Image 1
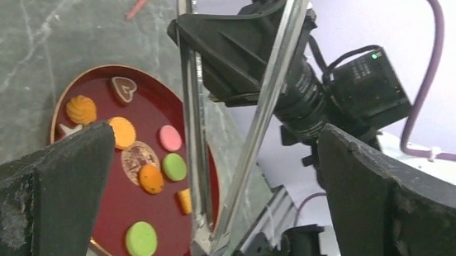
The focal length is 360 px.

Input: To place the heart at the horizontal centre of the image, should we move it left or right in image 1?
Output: right
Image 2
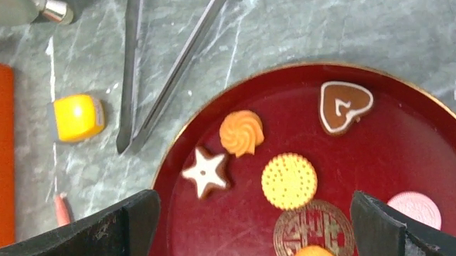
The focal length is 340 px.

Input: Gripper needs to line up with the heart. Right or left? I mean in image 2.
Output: right
